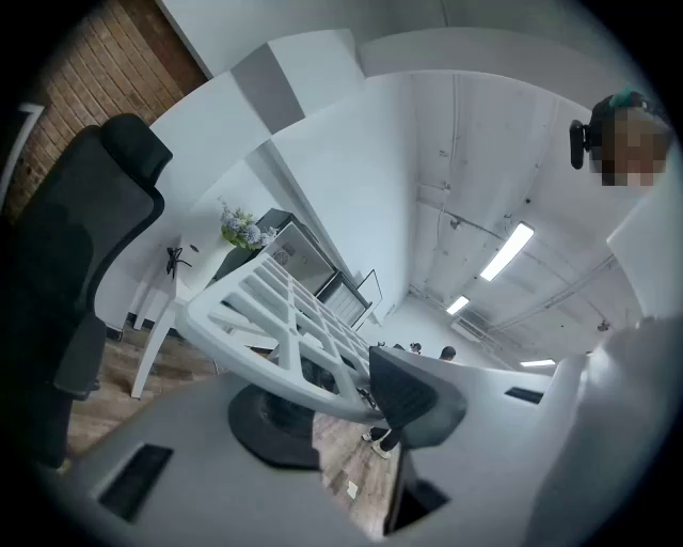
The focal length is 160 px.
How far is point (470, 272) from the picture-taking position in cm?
233.0

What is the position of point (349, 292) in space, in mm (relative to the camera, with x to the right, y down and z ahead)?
(44, 119, 916)

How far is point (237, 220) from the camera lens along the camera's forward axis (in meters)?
0.43

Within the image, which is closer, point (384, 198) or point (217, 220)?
point (217, 220)

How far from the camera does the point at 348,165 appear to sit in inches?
42.42

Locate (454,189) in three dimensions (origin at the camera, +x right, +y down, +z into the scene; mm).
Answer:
(1362, -995, 1601)

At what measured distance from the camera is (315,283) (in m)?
0.86

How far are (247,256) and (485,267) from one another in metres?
2.84

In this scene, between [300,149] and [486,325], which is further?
[486,325]

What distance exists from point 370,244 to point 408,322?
3026 mm

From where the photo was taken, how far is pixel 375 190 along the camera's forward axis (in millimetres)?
1422

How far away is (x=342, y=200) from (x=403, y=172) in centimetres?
97.0

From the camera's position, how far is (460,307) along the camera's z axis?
285.5 centimetres

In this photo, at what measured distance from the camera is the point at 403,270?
3.10m

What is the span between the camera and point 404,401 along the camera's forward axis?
2.46 inches

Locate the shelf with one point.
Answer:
[279,311]

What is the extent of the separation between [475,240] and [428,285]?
74.77 inches

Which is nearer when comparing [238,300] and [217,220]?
[238,300]
